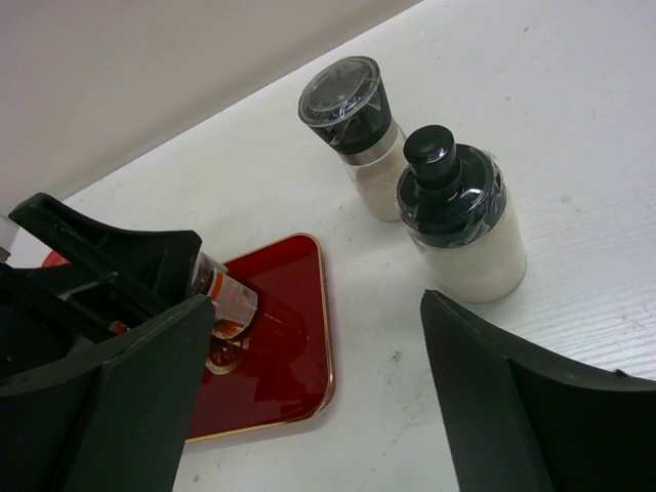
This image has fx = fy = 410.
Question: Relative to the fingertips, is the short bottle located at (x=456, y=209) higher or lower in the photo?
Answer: higher

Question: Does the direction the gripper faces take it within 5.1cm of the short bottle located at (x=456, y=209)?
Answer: no

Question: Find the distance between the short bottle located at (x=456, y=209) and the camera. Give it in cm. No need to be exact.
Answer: 21

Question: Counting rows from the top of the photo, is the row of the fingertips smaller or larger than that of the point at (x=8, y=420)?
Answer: smaller

